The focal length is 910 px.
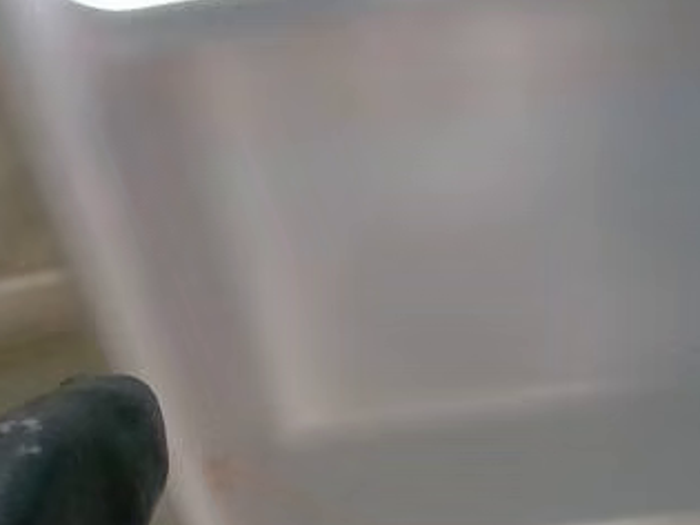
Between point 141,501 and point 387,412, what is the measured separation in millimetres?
243

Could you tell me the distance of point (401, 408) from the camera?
33.1 centimetres

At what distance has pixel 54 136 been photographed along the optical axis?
0.224m

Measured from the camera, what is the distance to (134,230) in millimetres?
249

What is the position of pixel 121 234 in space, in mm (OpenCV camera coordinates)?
(-61, -7, 245)

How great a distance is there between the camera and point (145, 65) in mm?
223

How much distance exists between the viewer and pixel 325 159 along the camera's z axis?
0.877ft

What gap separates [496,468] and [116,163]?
184 millimetres

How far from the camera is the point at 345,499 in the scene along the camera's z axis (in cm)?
33.5

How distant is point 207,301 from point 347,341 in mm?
57

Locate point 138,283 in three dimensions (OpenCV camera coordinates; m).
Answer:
(-0.058, 0.006, 0.254)

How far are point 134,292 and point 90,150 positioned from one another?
0.140 feet

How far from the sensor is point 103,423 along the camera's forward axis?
0.086 metres

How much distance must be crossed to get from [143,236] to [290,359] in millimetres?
88

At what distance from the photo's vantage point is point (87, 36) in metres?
0.214

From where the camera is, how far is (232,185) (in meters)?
0.269

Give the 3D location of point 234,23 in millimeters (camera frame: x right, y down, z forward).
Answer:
(-26, -54, 214)

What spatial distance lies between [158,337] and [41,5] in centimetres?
9.7
